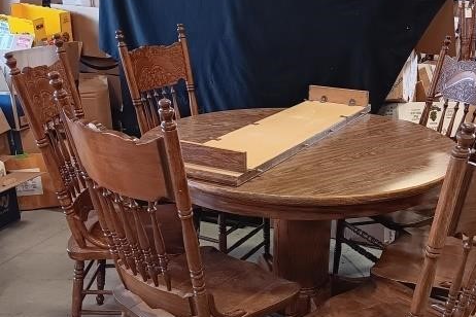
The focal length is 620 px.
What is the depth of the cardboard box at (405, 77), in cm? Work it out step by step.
Opposite edges: (416, 53), (390, 102)
Physical size ≈ 31.1 cm
Size in pixels = sqrt((416 - 390)^2 + (102 - 53)^2) = 55 px
Depth = focal length * physical size / size in pixels = 620 * 31.1 / 55 = 350.6 cm
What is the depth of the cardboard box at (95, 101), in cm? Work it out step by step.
Opposite edges: (92, 74), (98, 124)
Physical size ≈ 32.9 cm
Size in pixels = sqrt((98 - 92)^2 + (124 - 74)^2) = 50 px
Depth = focal length * physical size / size in pixels = 620 * 32.9 / 50 = 408.0 cm
